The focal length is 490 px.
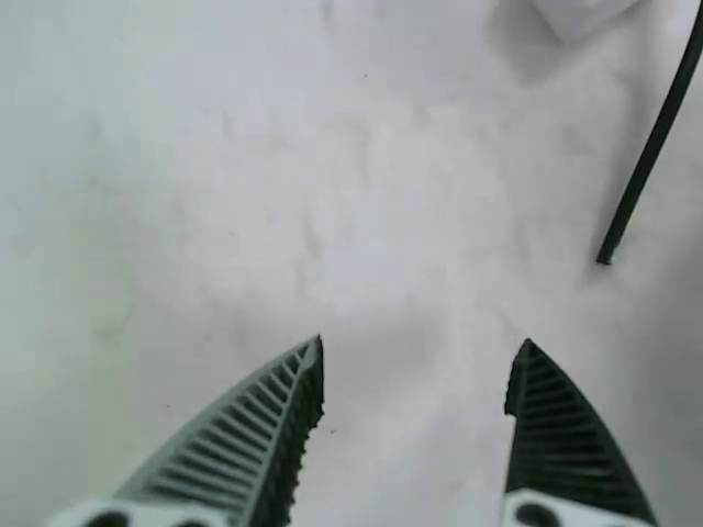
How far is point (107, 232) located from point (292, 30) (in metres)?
0.10

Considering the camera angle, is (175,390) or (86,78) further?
(86,78)

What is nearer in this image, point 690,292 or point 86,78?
point 690,292

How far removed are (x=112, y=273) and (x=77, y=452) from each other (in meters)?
0.06

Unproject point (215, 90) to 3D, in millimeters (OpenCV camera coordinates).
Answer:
(-49, -63, 182)

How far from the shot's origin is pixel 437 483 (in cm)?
15.2

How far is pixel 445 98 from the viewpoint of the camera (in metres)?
0.17

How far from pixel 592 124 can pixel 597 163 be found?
0.01 metres

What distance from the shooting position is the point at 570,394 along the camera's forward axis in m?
0.10

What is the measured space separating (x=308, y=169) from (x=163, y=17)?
86 millimetres

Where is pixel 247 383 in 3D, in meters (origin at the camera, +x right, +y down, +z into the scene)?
(-0.022, 0.025, 0.105)

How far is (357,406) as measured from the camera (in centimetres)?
15.9

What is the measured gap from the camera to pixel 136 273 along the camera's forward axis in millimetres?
179

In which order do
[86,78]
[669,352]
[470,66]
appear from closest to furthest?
[669,352] < [470,66] < [86,78]

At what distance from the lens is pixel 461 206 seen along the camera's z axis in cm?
16.0

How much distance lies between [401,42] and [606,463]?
0.464 ft

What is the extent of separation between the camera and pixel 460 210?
0.16 meters

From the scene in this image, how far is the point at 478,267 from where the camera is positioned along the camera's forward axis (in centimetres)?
15.6

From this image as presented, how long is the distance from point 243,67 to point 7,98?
102mm

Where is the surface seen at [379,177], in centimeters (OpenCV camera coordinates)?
(0.9, -2.9, 16.6)

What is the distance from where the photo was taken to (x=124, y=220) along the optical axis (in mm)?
183

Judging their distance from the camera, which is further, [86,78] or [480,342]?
[86,78]

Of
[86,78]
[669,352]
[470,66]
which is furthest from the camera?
[86,78]
